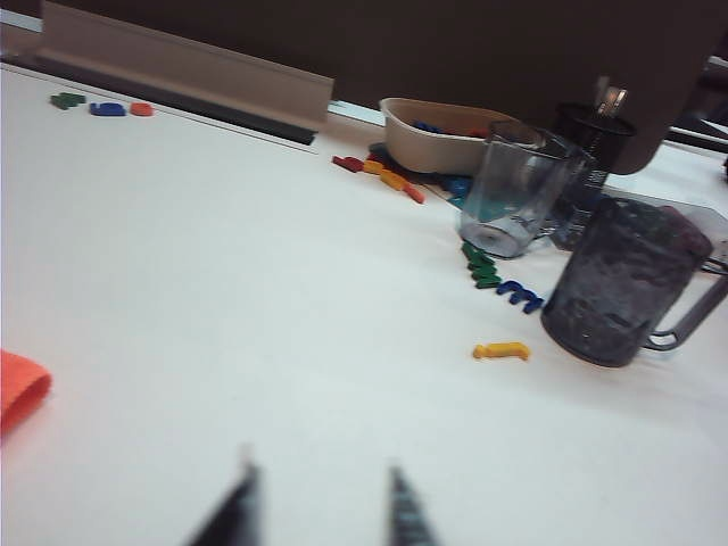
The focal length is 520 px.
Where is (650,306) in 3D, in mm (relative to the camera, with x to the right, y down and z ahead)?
(183, 23, 342)

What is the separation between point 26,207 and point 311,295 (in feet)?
0.692

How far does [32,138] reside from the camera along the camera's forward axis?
451 millimetres

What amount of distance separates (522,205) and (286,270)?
0.208 metres

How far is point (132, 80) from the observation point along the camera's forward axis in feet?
2.072

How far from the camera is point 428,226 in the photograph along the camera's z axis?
487 mm

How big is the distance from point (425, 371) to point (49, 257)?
9.77 inches

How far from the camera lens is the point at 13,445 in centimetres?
22.3

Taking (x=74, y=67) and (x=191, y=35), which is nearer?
(x=74, y=67)

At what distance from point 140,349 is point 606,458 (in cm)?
27.0

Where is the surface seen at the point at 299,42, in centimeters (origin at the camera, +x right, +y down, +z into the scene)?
(-8.9, -28.7, 65.1)

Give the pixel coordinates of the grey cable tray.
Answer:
(188, 71)

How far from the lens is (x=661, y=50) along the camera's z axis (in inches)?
23.29

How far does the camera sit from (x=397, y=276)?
404 millimetres

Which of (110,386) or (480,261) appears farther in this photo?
(480,261)

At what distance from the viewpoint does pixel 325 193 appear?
1.620 feet

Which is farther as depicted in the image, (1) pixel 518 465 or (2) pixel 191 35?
(2) pixel 191 35

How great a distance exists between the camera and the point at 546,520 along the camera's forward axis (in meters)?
0.255
